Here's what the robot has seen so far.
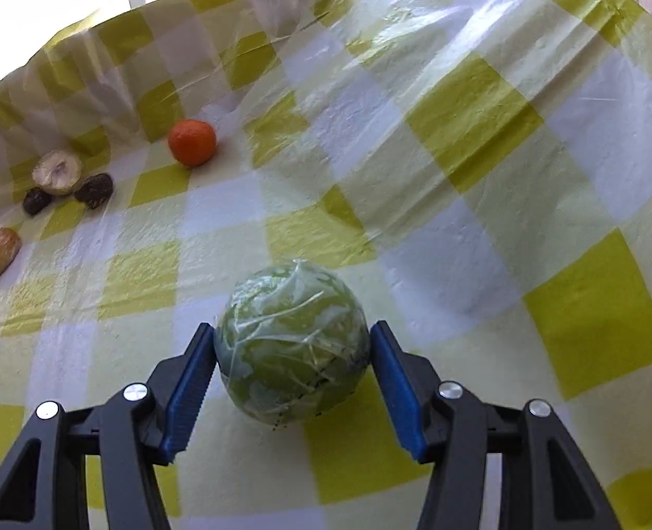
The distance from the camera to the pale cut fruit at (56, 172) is 24.9 cm.
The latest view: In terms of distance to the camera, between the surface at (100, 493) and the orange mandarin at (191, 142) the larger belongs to the orange mandarin at (191, 142).
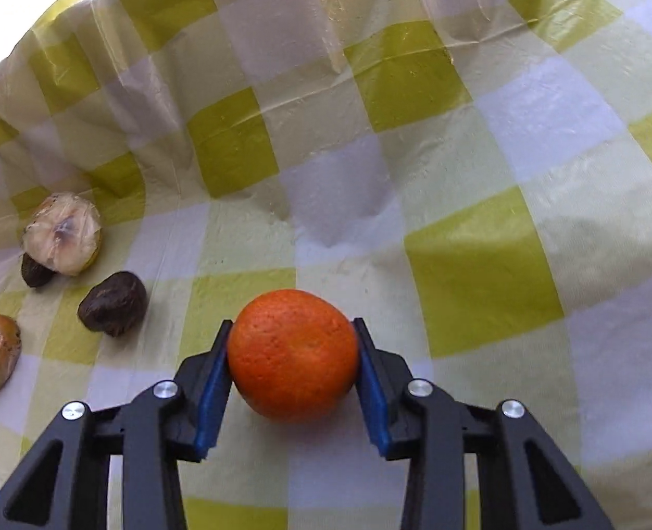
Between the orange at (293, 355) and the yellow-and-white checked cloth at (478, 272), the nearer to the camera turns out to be the orange.
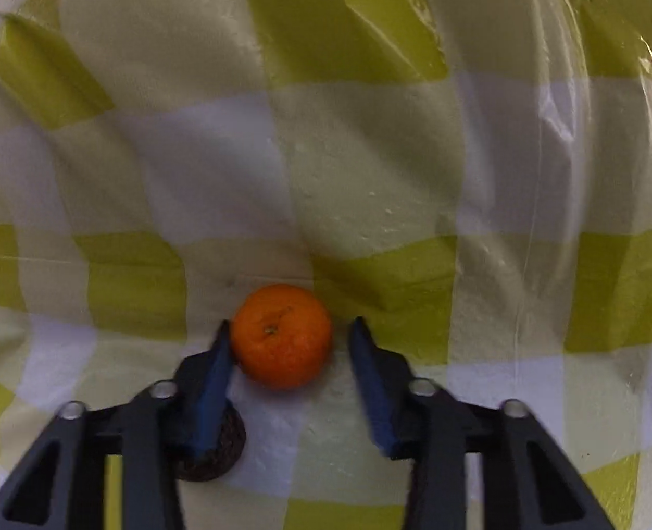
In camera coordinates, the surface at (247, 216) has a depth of 9.7 cm.
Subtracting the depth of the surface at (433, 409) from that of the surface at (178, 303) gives 5.6 cm.
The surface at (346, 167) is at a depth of 8.4 cm.
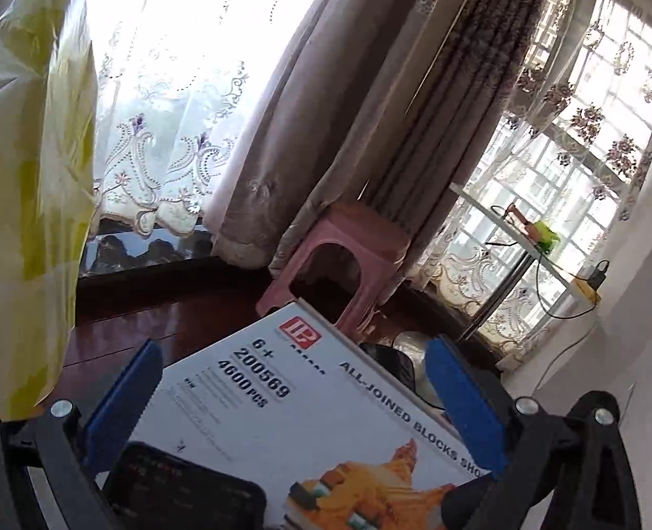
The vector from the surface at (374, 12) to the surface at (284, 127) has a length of 43.0 cm.
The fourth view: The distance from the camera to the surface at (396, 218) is 142.9 cm.
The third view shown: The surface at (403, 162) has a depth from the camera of 8.3 cm.
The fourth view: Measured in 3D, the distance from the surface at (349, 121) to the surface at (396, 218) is 63.6 cm.
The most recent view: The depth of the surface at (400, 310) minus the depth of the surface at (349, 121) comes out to 92.5 cm.
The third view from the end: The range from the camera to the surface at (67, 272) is 16.7 cm.
